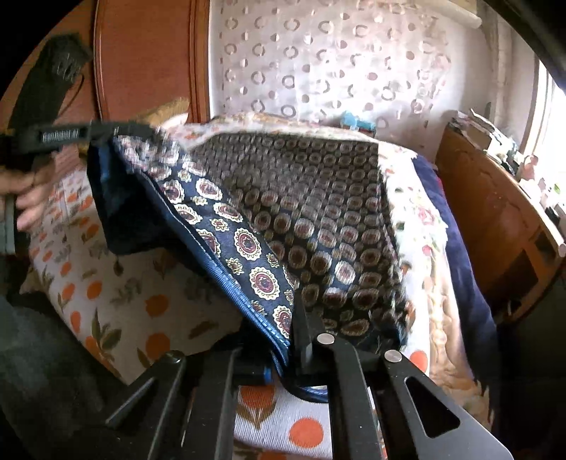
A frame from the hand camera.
| closer: the spot at pixel [207, 367] or the spot at pixel [289, 100] | spot at pixel [207, 367] |
| the spot at pixel [444, 162] distance from the spot at pixel [311, 120] (metres) | 1.34 |
| depth gap the spot at pixel [298, 114] vs the spot at pixel [339, 73] (metres) | 0.37 |
| the spot at pixel [331, 108] camera range (metres) | 1.78 |
| the spot at pixel [331, 108] distance from the spot at pixel [298, 114] (metres) | 0.32 |
| direct distance the spot at pixel [339, 73]–the spot at pixel [289, 100] (metres) | 0.55 |
